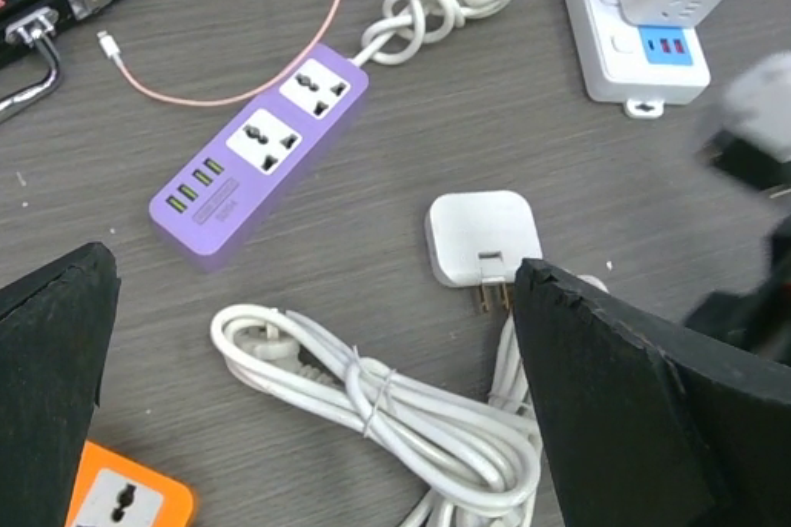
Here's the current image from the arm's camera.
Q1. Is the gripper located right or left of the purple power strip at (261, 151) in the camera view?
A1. Right.

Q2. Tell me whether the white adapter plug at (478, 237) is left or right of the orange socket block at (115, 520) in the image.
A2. Right.

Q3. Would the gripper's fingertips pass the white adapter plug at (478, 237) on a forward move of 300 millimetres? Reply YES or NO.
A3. YES.

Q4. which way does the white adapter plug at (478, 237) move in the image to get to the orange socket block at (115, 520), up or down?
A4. Down.

